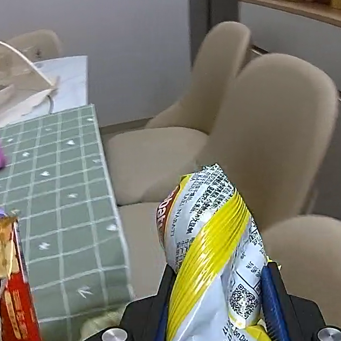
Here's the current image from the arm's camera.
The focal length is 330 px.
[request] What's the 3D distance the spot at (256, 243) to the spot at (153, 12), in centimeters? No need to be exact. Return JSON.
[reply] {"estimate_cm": 224}
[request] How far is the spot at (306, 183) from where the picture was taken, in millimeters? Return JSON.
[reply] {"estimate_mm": 566}
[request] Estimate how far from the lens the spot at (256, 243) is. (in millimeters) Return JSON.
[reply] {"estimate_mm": 114}
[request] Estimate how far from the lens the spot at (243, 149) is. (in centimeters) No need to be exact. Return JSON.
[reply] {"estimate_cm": 81}
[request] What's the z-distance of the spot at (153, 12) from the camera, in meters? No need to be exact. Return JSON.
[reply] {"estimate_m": 2.06}
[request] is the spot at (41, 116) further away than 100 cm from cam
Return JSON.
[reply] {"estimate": false}
